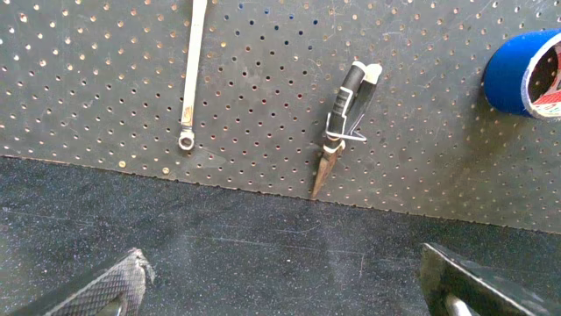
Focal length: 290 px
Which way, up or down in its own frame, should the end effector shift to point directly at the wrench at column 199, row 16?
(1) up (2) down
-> 1
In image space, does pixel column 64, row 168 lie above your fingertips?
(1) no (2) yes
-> 2
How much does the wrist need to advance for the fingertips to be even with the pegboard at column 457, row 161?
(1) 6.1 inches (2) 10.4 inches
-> 2
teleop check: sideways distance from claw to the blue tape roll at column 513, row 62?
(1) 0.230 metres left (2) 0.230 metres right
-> 2
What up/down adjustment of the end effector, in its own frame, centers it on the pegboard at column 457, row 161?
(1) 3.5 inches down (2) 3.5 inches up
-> 1
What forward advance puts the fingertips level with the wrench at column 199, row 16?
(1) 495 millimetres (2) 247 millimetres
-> 2
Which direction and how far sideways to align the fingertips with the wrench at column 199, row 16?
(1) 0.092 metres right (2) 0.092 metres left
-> 2
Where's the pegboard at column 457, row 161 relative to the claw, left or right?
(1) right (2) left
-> 1
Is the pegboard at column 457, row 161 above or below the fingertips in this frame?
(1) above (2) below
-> 1
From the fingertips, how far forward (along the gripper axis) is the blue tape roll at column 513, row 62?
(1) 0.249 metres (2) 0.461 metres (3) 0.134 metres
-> 1
